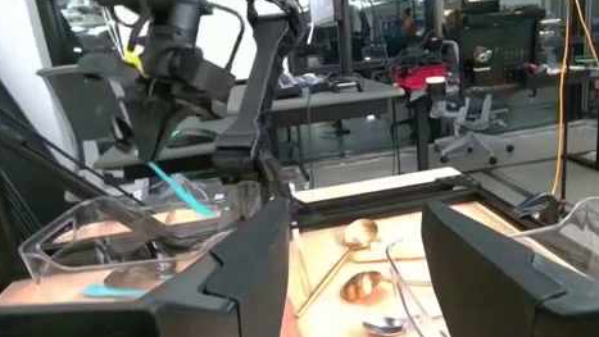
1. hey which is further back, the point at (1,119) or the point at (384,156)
The point at (384,156).
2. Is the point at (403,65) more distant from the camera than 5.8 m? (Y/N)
N.
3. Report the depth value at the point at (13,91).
Approx. 2.90 m.
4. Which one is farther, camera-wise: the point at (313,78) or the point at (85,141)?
The point at (85,141).
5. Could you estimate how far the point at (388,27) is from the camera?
Approx. 3.35 m.
